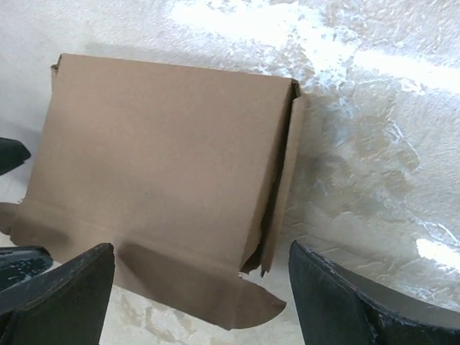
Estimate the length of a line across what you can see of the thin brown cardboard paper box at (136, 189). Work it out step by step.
Actual size: about 12.9 cm
Edge pixels: (31, 177), (284, 206)
Size in pixels = sqrt((284 - 31)^2 + (206 - 177)^2) = 255 px
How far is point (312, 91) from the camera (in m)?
0.16
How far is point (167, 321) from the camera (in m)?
0.23
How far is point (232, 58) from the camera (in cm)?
16.7
